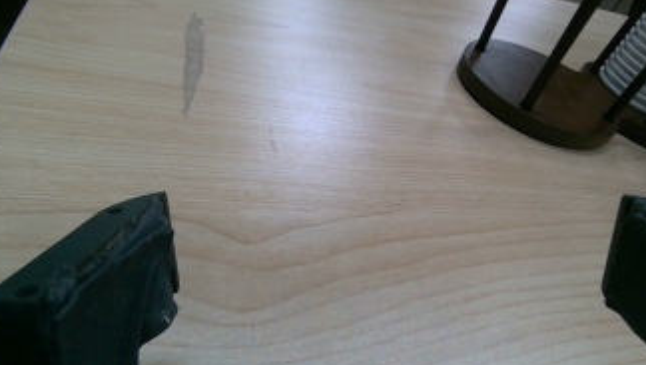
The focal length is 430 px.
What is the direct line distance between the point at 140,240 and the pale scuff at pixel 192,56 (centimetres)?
16.1
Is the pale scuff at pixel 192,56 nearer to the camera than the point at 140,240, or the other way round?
point at 140,240
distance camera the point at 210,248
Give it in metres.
0.140
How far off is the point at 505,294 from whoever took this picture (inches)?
6.1
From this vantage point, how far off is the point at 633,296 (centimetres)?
7.7
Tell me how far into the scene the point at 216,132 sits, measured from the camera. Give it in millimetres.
181
